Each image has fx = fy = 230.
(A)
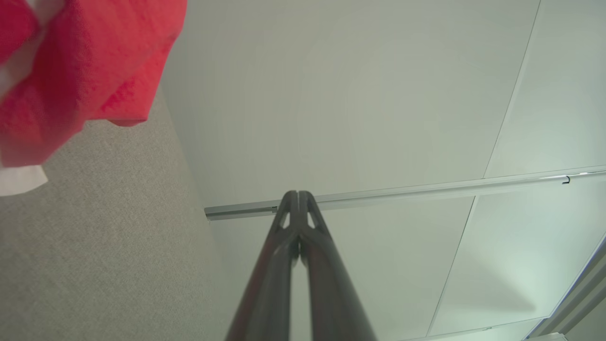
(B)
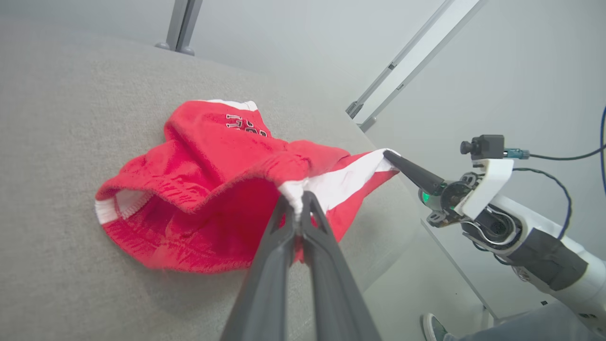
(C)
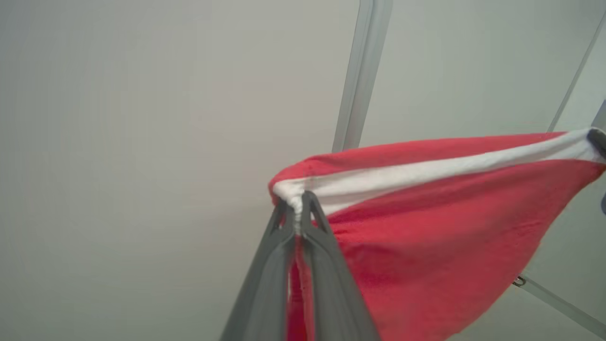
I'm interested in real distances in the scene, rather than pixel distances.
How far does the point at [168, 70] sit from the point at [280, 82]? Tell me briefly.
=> About 0.15 m.
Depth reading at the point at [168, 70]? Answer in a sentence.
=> The depth is 0.27 m.
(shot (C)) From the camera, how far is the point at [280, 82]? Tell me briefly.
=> Roughly 0.34 m.
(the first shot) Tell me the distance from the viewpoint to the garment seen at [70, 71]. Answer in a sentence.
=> The garment seen at [70, 71] sits about 0.09 m away.
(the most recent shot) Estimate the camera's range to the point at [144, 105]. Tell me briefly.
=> 0.27 m from the camera.
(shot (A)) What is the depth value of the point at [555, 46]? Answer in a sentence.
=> It's 0.63 m away.
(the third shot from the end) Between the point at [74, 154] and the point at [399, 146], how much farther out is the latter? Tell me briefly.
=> Close to 0.57 m.
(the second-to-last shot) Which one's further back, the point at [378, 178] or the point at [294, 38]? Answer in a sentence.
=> The point at [294, 38] sits farther back.
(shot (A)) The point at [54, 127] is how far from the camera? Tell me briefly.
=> Close to 0.10 m.
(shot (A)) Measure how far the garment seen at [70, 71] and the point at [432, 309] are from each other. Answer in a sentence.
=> I'd say 1.50 m.
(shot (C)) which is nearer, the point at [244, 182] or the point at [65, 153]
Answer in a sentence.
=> It's the point at [65, 153].
